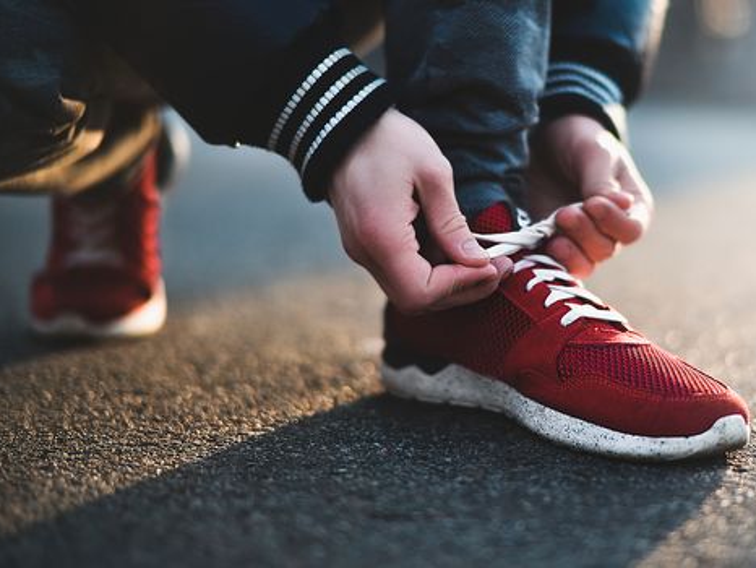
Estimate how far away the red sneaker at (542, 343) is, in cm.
72.1
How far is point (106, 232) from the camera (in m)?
1.042
